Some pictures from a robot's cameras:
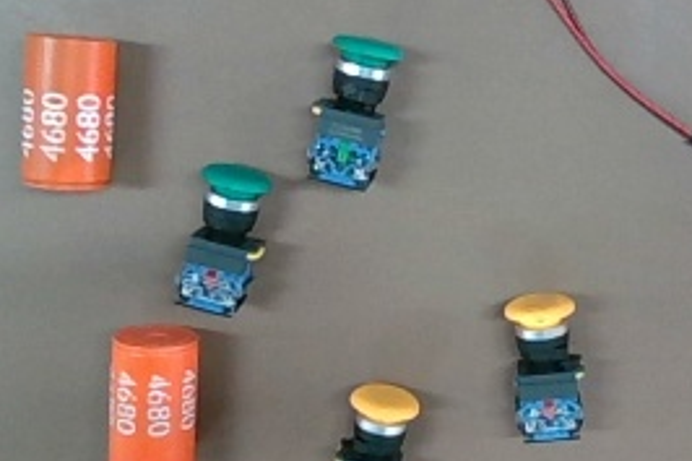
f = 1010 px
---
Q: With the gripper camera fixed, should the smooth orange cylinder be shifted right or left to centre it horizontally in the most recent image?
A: right
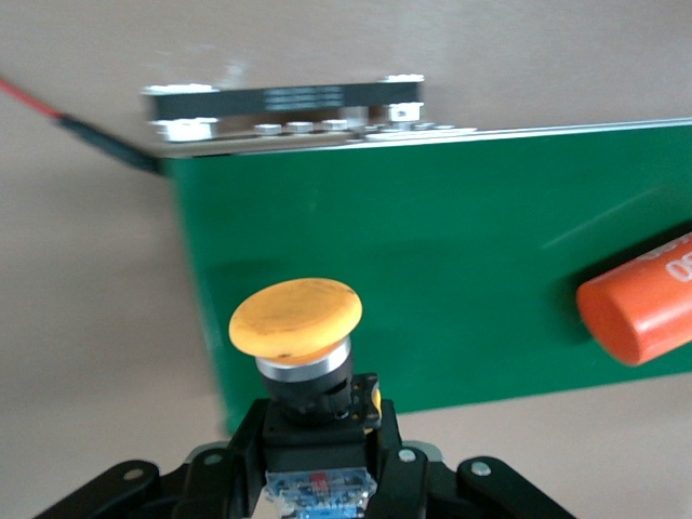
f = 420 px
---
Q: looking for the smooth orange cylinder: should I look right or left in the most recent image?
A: right
